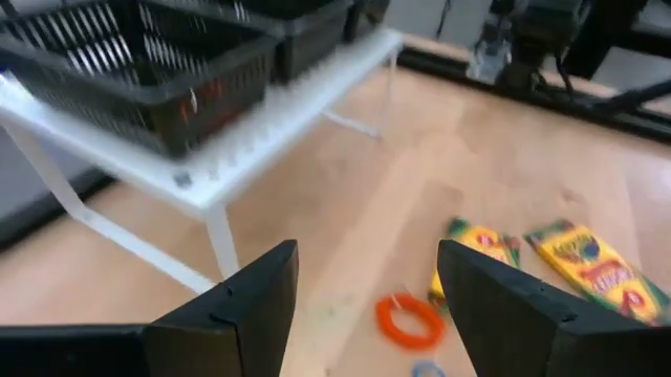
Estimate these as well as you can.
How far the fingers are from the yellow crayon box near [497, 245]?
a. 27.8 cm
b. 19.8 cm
a.

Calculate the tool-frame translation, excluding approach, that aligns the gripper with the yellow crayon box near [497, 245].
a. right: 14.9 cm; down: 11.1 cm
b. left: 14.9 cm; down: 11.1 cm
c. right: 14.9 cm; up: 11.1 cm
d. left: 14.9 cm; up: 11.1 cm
a.

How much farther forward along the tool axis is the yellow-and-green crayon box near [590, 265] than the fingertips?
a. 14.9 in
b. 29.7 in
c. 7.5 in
c.

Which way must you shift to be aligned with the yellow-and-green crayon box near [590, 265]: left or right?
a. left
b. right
b.

